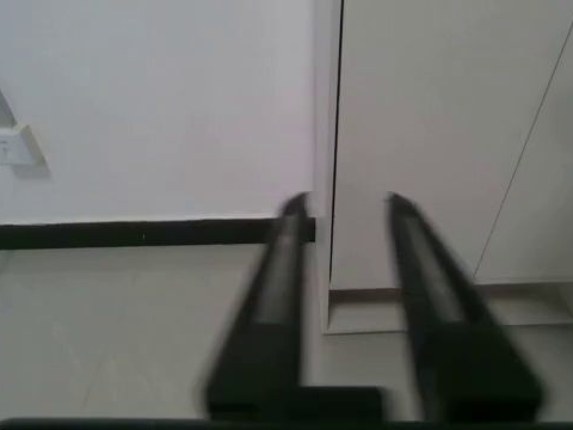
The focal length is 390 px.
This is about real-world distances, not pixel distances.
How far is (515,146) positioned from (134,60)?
59.6 centimetres

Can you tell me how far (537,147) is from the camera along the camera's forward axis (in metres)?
0.465

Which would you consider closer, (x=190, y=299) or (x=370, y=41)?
(x=370, y=41)

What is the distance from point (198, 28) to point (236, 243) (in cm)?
43.1

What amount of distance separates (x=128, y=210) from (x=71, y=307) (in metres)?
0.213

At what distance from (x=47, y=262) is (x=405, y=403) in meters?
0.767

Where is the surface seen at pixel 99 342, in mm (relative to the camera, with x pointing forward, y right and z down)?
(713, -332, 227)

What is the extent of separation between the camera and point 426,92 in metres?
0.421

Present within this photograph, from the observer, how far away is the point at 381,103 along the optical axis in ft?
1.399

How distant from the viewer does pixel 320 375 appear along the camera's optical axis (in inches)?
24.90

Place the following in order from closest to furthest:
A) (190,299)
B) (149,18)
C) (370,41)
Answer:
(370,41) < (149,18) < (190,299)

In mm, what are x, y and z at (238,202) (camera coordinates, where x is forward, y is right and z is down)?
(821, -100, -26)

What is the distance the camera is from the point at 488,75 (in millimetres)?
411

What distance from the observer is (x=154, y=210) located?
32.69 inches

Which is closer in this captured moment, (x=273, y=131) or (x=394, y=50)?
(x=394, y=50)

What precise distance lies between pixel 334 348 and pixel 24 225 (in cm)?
68.3

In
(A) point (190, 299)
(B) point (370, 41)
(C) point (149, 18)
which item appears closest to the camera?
(B) point (370, 41)

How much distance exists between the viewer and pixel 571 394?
60.1 centimetres

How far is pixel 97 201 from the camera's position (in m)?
0.817

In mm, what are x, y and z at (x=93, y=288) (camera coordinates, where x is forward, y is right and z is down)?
(800, -383, 147)

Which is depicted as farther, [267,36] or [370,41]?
[267,36]

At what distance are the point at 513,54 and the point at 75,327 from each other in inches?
31.95

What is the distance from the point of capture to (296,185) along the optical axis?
2.609ft
